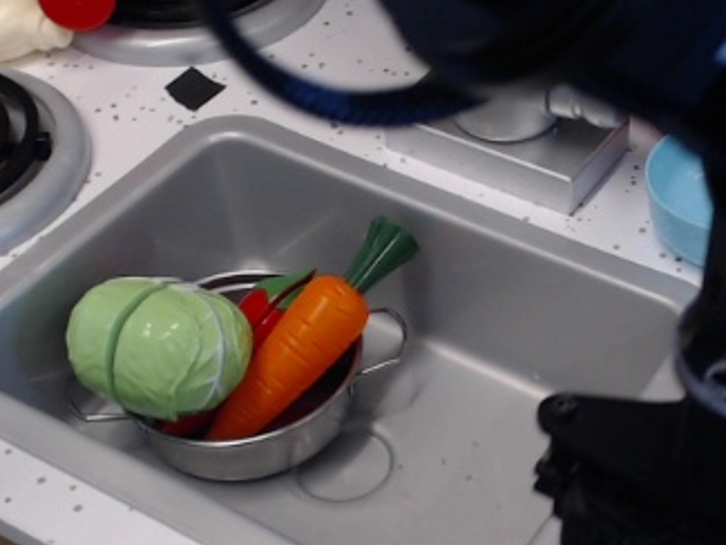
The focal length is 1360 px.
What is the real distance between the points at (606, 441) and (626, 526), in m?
0.02
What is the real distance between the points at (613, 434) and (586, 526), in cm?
2.2
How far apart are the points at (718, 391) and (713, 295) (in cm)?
1.8
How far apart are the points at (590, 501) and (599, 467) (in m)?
0.008
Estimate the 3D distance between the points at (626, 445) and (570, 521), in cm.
2.3
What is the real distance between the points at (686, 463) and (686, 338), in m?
0.03
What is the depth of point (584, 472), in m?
0.31
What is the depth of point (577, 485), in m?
0.31
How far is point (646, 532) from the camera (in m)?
0.32
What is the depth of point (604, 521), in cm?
31.1
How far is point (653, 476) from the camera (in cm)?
29.8
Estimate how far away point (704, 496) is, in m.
0.29
